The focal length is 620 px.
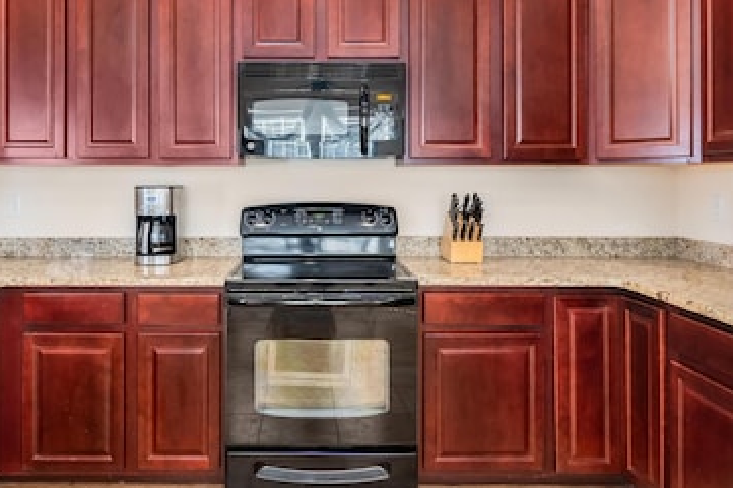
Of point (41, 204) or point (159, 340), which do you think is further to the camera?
point (41, 204)

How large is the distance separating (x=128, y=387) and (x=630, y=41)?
2494 mm

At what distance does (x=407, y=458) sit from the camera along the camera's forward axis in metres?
2.51

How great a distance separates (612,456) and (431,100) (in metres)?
1.64

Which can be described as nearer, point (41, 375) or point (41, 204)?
point (41, 375)

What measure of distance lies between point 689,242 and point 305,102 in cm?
197

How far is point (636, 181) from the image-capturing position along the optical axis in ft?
10.5

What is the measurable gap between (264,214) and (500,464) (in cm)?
144

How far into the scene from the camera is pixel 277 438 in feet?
8.09

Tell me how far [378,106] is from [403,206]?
1.99 ft

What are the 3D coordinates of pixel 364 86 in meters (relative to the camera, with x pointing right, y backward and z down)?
(-0.01, -2.65, -0.69)

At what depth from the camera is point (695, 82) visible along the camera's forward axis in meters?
2.44

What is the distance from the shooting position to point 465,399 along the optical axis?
2.59 metres

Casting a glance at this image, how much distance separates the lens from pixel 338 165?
3.05 m

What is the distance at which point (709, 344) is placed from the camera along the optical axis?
2.11 metres

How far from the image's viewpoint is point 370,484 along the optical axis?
97.9 inches

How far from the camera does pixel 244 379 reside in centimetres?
243

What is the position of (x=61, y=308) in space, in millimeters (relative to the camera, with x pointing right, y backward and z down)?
(-1227, -2412, 255)

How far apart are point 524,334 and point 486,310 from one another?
185mm

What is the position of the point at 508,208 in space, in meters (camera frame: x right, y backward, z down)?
(0.70, -3.17, -0.19)
